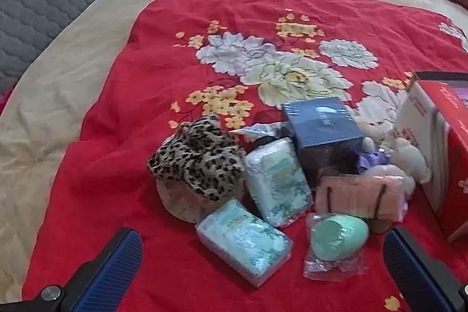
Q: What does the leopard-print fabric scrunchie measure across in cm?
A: 6.6 cm
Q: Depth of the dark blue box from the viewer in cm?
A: 29.9 cm
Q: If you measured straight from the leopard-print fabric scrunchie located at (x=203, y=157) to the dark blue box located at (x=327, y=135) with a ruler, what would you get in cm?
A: 12.9 cm
